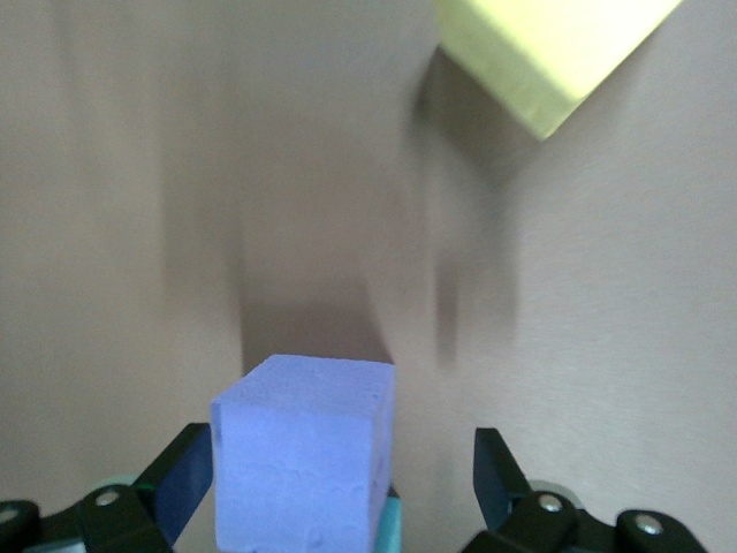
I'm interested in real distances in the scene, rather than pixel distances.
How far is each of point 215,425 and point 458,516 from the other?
0.401 ft

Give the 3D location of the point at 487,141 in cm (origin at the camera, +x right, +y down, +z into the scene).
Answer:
(4.6, -5.6, 17.8)

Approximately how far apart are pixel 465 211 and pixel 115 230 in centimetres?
17.0

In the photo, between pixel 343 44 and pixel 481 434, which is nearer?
pixel 481 434

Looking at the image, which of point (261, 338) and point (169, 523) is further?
point (261, 338)

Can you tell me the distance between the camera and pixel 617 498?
187 mm

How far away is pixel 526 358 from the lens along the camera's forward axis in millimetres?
188

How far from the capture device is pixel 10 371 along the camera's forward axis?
0.807 ft

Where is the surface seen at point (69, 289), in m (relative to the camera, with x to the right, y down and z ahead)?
(-0.158, 0.004, 0.231)

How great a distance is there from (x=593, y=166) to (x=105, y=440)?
27.4 centimetres

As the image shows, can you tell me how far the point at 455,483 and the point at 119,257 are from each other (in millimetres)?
195

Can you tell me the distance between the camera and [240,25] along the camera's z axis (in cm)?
19.3

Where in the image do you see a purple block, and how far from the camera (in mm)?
(304, 468), 148 mm

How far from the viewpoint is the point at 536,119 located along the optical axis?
0.519 feet

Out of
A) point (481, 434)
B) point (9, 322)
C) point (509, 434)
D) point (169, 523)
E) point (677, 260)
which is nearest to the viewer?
point (169, 523)

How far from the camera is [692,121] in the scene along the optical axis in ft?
0.54

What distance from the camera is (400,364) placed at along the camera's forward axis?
20.0 centimetres

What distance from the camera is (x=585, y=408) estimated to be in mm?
185
